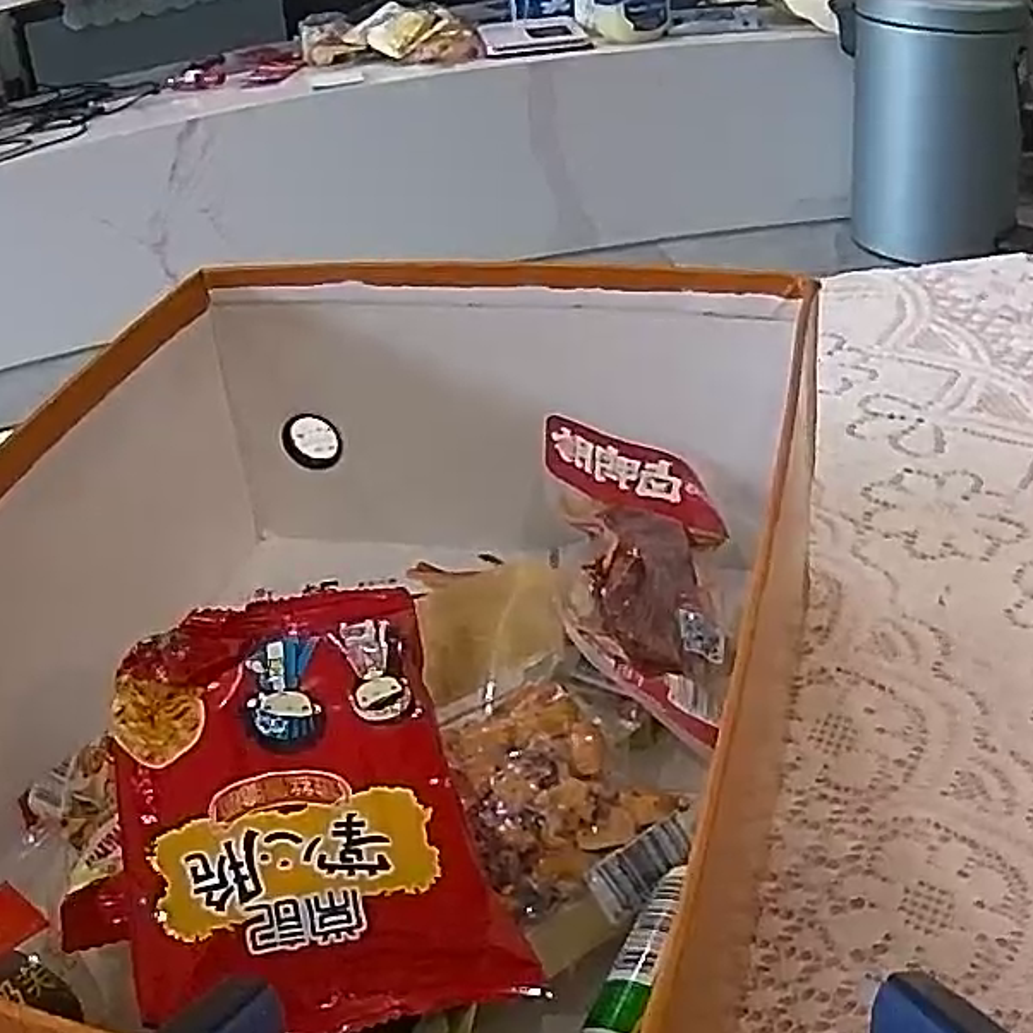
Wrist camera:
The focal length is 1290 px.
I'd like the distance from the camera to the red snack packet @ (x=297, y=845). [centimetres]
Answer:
27.6 cm
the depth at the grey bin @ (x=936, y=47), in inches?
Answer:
58.5 in
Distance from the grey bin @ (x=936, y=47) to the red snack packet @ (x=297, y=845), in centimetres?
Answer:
159.2 cm
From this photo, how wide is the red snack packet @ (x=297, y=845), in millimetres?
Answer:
76 mm
